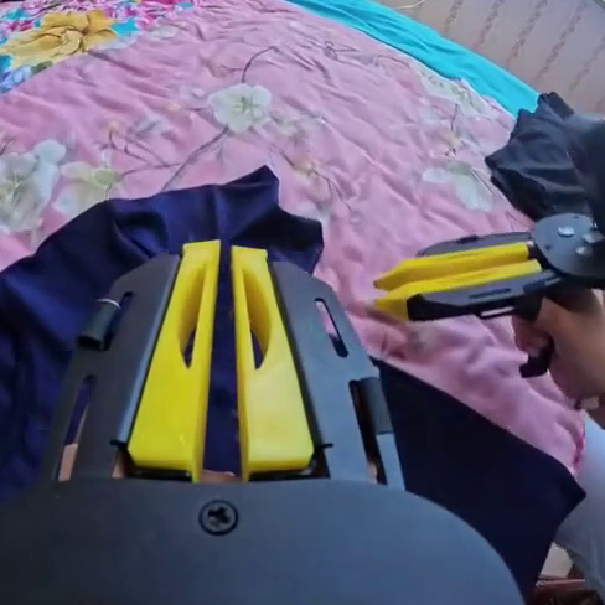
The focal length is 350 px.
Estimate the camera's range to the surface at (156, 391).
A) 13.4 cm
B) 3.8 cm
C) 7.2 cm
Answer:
C
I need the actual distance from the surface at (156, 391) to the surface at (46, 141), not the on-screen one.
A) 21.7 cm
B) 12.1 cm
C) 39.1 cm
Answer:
C
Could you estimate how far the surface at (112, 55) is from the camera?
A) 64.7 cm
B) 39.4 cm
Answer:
B
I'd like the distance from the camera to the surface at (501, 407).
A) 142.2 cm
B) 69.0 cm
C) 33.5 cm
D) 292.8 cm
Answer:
C
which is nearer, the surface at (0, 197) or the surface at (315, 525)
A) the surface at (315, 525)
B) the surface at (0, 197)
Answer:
A
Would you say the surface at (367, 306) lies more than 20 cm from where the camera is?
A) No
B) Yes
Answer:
B
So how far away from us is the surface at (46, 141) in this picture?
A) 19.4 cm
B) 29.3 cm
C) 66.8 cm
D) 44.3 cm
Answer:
B
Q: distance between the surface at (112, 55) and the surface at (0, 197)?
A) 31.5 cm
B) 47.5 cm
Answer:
A
